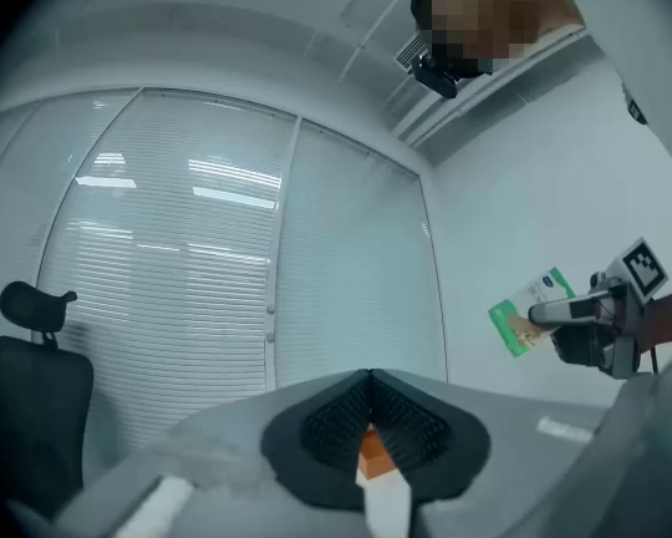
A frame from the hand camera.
depth of pixel [418, 157]: 1373 mm
depth reading for pixel [427, 336]: 1014 mm
farther object (pixel [454, 282] | pixel [396, 121]): pixel [396, 121]
pixel [376, 272] depth: 959 mm
distance from pixel [505, 240] to pixel [418, 157]: 1008 mm
pixel [437, 212] camera range: 1290 mm
depth to pixel [505, 240]: 833 mm
